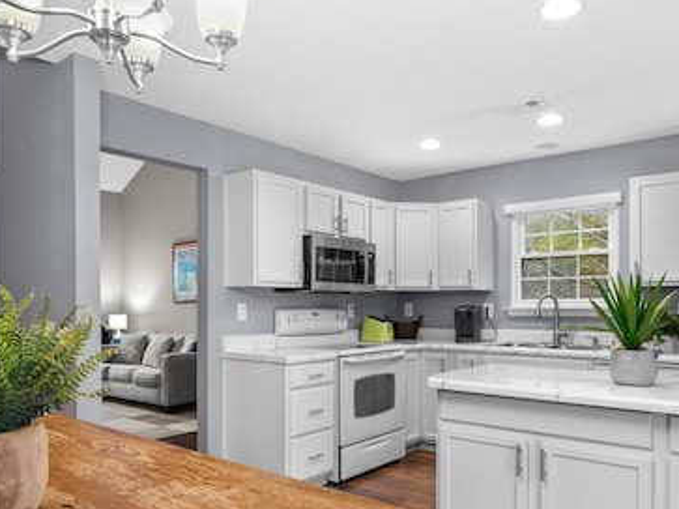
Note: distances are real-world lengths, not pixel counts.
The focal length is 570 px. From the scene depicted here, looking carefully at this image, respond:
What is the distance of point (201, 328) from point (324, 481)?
54.0 inches

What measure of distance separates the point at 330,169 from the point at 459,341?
1.92 metres

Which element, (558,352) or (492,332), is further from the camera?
(492,332)

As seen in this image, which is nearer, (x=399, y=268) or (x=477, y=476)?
(x=477, y=476)

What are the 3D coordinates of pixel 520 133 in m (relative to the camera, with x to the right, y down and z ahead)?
(1.34, -0.87, 4.23)

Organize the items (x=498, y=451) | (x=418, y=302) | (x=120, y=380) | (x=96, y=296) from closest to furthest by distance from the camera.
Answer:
(x=498, y=451) < (x=96, y=296) < (x=418, y=302) < (x=120, y=380)

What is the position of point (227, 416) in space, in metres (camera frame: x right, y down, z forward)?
(-0.78, 1.14, 3.90)

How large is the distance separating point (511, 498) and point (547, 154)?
338 centimetres

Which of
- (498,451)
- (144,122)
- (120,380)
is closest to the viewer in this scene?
(498,451)

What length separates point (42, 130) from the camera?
3286 millimetres

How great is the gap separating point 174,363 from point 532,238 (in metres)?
3.90

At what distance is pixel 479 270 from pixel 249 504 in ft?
13.6

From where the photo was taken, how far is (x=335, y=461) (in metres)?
3.78

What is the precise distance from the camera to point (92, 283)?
3074mm

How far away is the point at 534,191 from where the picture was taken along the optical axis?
4.91 metres

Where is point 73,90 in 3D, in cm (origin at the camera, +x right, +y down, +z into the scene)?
(-136, -83, 310)

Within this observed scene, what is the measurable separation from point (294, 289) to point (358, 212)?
36.1 inches

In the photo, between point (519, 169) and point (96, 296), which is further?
point (519, 169)

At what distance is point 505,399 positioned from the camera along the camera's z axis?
2215mm

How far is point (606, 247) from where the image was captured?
454 centimetres

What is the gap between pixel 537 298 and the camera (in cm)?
489

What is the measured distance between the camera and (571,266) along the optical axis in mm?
4720

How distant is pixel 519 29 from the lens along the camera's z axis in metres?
2.65
